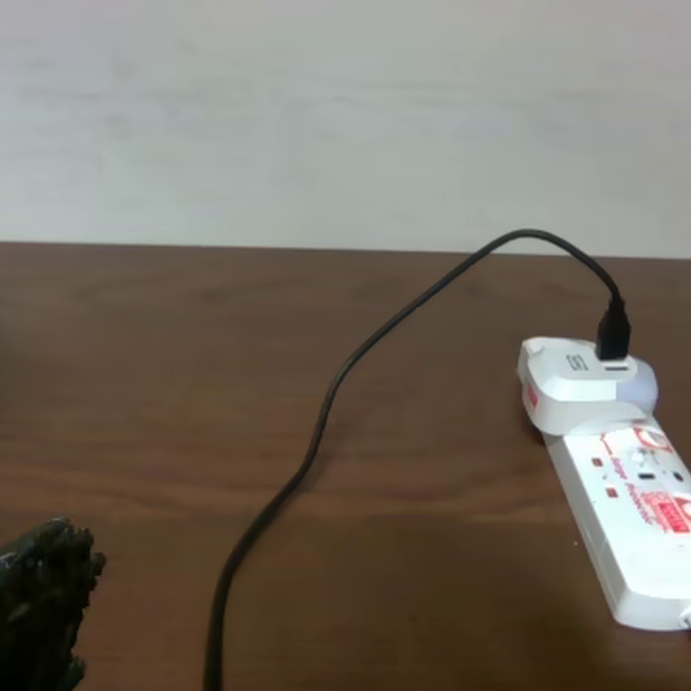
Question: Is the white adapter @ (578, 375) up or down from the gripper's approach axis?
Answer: down

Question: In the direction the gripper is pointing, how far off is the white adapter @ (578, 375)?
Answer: 23.4 cm

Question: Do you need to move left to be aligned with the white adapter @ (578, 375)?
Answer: no

